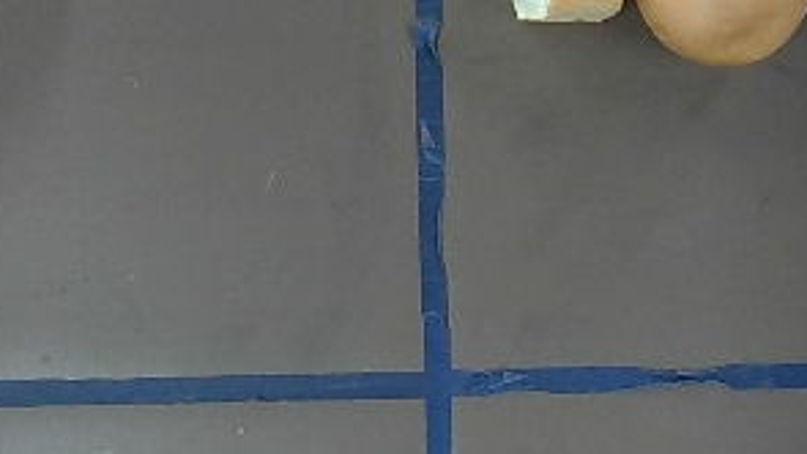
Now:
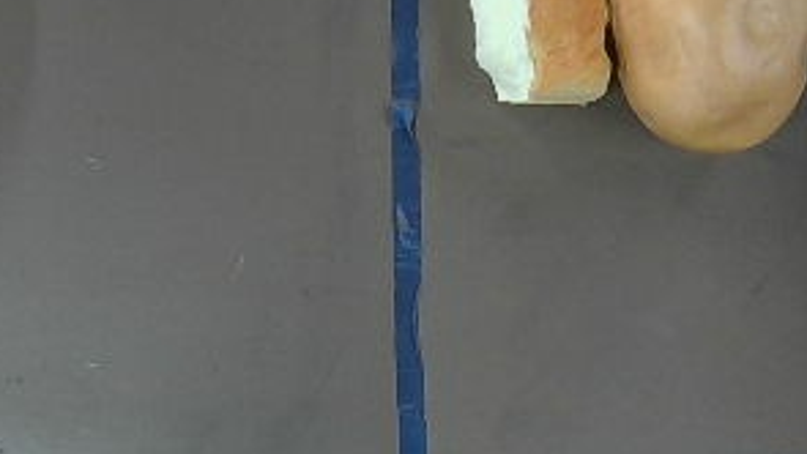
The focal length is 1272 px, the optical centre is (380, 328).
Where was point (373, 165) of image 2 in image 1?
[397, 82]
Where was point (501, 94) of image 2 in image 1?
[521, 11]
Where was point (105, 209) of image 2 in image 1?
[141, 126]
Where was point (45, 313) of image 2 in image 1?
[85, 226]
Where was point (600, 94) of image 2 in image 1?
[615, 10]
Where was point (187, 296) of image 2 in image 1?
[220, 210]
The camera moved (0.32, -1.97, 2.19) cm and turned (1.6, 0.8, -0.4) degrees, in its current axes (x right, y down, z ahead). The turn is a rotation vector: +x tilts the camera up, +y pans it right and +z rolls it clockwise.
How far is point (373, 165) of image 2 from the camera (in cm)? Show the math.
In image 1: (397, 82)
Lens distortion: small
Without the rotation = (397, 82) rotated by (-1.6, -0.8, 0.4) degrees = (381, 119)
Shift in y = 119 - 165 = -46 px
Pixels from centre = 119 - 328 = -209 px
Depth = (focal length × move down - pixels from centre × move ahead) / shift = (1272 × (-1.97) - (-209) × 2.19) / (-46) = (-2505.84 - (-457.71)) / (-46) = -2048.13 / (-46) = 44.5 cm
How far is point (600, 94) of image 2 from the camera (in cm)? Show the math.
In image 1: (615, 10)
Lens distortion: small
Without the rotation = (615, 10) rotated by (-1.6, -0.8, 0.4) degrees = (597, 50)
Shift in y = 50 - 94 = -44 px
Pixels from centre = 50 - 328 = -278 px
Depth = (focal length × move down - pixels from centre × move ahead) / shift = (1272 × (-1.97) - (-278) × 2.19) / (-44) = (-2505.84 - (-608.82)) / (-44) = -1897.02 / (-44) = 43.1 cm
